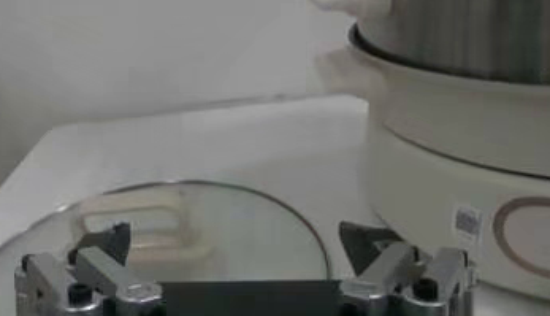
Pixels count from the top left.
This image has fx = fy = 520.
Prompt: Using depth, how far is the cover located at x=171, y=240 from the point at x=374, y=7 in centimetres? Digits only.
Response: 21.5

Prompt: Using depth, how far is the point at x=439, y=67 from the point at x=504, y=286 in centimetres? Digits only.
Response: 14.4

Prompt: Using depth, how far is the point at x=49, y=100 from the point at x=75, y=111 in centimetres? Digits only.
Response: 3.9

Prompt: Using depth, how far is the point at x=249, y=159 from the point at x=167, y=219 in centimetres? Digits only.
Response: 19.4

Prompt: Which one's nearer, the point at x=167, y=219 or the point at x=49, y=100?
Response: point at x=167, y=219

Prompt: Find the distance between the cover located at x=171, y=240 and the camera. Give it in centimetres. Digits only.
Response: 38.2

